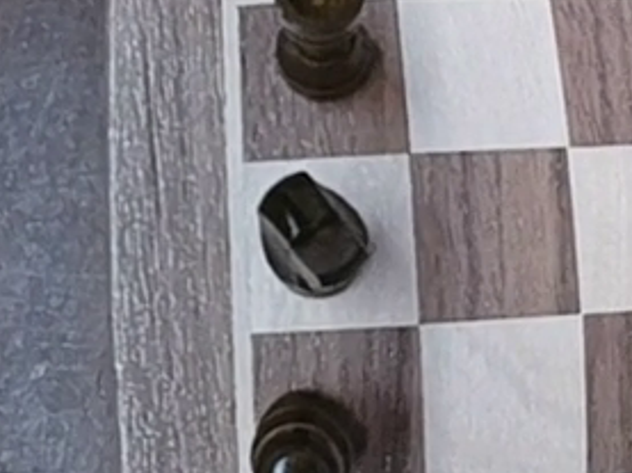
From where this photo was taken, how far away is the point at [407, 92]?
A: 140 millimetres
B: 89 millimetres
A
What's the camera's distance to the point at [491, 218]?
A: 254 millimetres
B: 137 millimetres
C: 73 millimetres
B
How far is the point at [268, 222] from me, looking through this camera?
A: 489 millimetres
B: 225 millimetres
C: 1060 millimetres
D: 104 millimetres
D
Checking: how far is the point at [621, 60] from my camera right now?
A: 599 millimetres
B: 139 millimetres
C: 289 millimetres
B
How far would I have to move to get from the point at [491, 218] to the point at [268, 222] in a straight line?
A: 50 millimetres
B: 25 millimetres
A
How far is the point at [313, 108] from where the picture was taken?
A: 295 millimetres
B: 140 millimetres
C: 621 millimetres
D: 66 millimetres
B
